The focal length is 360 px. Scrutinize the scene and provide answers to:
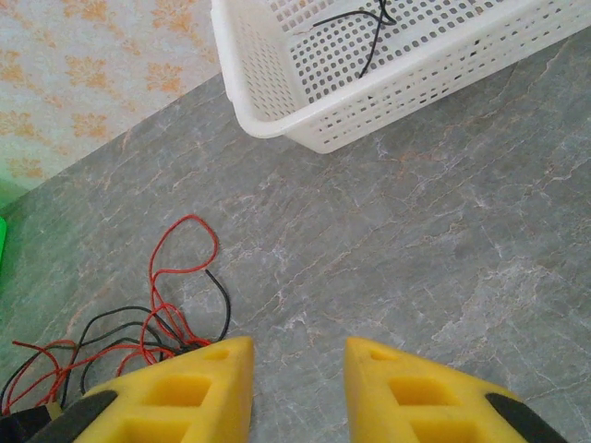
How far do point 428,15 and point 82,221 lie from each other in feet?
1.711

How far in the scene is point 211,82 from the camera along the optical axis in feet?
1.678

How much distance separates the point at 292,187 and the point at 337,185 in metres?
0.051

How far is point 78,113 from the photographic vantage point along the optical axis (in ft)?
1.691

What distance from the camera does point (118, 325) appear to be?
41.4 centimetres

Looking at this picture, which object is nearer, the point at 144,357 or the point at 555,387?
the point at 555,387

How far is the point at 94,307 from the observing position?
44.2 cm

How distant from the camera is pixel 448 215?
304 millimetres

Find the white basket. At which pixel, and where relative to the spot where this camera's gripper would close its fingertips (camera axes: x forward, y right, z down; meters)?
(306, 120), offset (0.176, 0.005, -0.108)

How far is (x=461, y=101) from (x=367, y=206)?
0.132 meters

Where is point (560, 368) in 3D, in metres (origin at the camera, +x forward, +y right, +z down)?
(0.236, 0.173, 0.099)

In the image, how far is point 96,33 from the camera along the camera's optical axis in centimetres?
43.2

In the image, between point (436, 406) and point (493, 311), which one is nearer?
point (436, 406)

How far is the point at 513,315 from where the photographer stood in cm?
25.8

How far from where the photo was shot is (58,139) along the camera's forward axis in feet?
1.787

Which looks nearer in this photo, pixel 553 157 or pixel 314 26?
pixel 553 157

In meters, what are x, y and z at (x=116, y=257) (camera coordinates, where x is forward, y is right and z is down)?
(0.458, -0.233, 0.050)

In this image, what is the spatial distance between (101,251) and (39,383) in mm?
170
